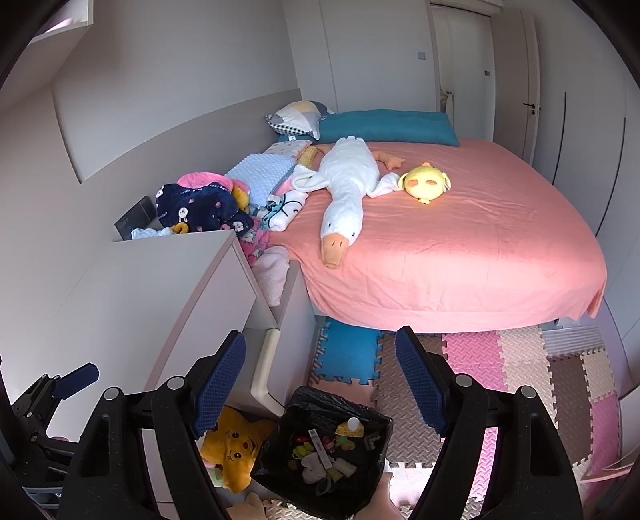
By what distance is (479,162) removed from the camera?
1217mm

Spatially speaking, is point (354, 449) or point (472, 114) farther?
point (472, 114)

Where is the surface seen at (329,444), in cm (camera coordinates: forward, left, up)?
(70.5, -3.2, -61.5)

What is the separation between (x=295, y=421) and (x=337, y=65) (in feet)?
9.999

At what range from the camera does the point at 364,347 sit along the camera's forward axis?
1.025 m

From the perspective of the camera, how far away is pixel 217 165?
107.4 cm

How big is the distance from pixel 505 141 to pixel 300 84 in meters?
2.510

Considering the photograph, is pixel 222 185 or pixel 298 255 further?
pixel 298 255

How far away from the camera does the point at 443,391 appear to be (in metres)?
0.073

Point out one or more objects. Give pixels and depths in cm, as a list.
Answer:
- black-lined trash bin [380,424]: 63.9 cm
- yellow star plush [232,448]: 65.5 cm
- white cap [350,427]: 70.9 cm
- white cabinet [160,288]: 35.0 cm

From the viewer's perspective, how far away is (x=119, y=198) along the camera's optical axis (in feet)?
1.838

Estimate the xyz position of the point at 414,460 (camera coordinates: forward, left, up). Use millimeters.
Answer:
(624, -331, -675)

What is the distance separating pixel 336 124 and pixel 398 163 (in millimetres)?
742

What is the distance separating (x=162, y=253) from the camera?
1.405 feet

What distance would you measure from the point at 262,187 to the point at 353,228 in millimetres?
393

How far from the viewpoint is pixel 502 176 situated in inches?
41.44

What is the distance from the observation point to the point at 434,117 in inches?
59.82

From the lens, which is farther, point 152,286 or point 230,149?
point 230,149
